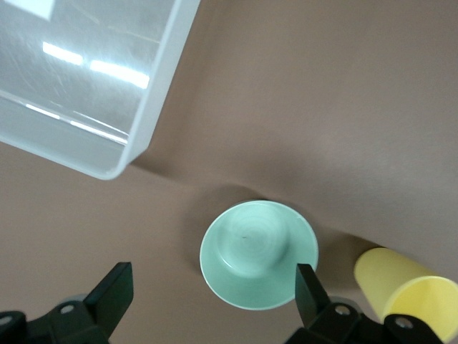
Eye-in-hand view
The cup at [253, 246], relative to the gripper: left side or right side?
right
In the wrist camera image, what side-to-side and up-down translation aligns the tool tip with the white sticker at [44, 12] (cm)? Roughly is fine.
left by 17 and up by 21
How far does the hand have to reach forward to get level with the white sticker at [44, 12] (cm)? Roughly is fine. Leave out the unit.
12
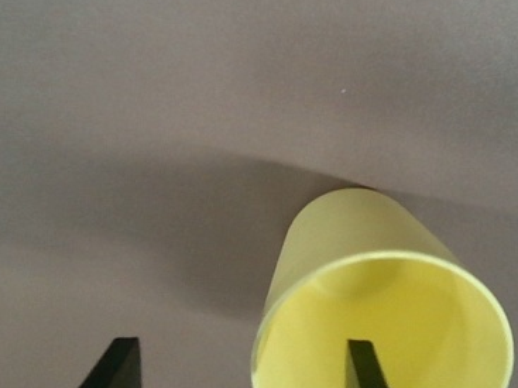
The cup at [363, 273], relative to the gripper: left side or right side?
right
How far does the hand have to reach forward to get level with the cup at [363, 273] (cm)? Roughly is fine. Leave out the unit.
8
